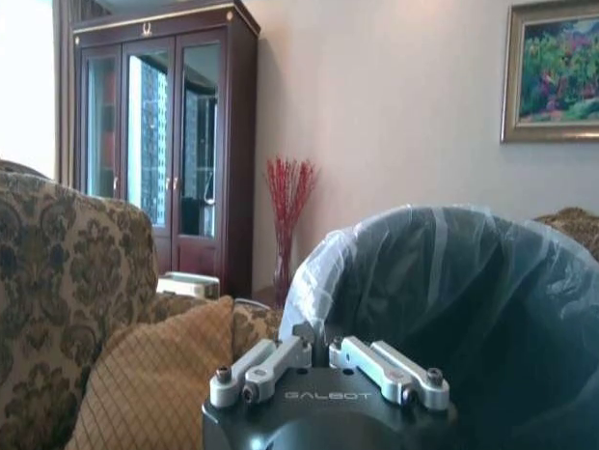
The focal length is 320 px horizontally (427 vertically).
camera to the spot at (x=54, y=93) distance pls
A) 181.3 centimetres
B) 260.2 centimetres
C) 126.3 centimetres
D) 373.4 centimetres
B)
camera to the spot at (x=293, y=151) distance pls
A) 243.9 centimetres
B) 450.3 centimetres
A)
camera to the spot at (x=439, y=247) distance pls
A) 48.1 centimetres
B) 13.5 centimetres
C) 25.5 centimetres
C)
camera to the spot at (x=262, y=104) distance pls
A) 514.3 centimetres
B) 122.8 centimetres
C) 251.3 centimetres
C)
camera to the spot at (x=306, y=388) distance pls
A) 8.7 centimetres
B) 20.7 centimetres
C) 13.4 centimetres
C)
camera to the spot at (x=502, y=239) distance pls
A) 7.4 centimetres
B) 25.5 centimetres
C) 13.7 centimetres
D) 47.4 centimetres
B)
